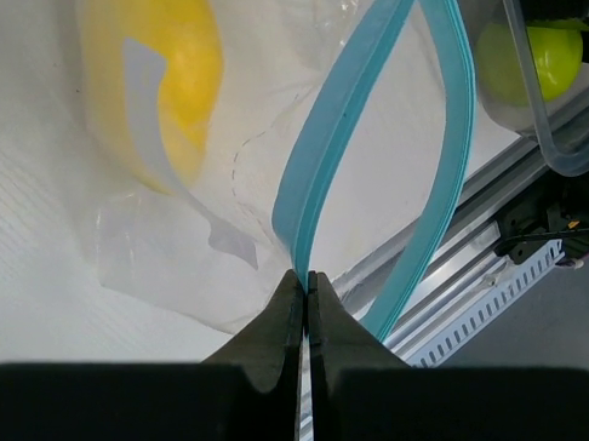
Q: Need depth of the point at (x=116, y=176) from the camera.
a: 14 centimeters b: 29 centimeters
A: b: 29 centimeters
Q: Which is further into the scene, the point at (x=362, y=156) or the point at (x=109, y=153)?
a: the point at (x=109, y=153) b: the point at (x=362, y=156)
A: b: the point at (x=362, y=156)
Q: Is the point at (x=52, y=221) nearer than 60 centimeters to the camera or not?
a: No b: Yes
A: b: Yes
